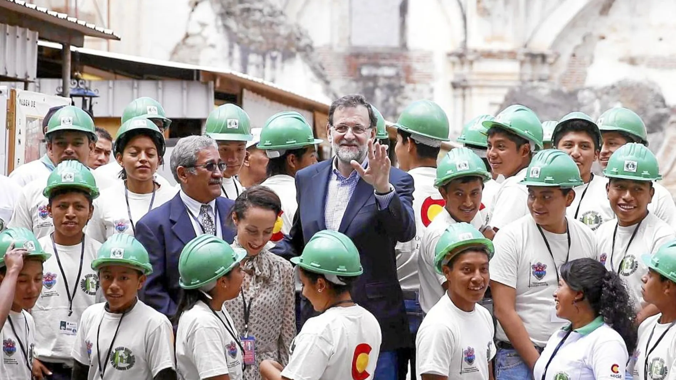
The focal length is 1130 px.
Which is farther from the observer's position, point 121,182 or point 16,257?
point 121,182

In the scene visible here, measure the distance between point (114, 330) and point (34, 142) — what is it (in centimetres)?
500

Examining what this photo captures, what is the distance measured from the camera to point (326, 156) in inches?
797

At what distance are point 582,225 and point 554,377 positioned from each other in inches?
46.4

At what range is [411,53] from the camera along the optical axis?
2427 cm

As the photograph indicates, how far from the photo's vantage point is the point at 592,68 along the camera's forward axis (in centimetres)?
2469

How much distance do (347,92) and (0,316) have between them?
18929 mm

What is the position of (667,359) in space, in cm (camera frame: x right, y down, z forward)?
(163, 84, 561)

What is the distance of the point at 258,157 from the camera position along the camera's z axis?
796 centimetres

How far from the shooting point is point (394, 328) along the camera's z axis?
6082mm

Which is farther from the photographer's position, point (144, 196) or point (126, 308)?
point (144, 196)

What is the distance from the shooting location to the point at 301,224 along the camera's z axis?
6312 mm

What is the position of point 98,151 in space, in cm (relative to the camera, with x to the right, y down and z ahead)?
(-196, -31, 926)

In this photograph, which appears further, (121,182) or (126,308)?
(121,182)

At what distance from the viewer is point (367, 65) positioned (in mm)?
24359

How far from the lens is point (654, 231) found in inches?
256

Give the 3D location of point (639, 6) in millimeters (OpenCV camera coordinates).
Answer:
(6562, -3992, 24719)

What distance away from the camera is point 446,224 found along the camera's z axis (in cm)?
643

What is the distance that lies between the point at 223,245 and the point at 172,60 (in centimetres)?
1795

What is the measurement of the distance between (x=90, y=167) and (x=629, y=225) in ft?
14.2

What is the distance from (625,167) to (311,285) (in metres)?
2.11
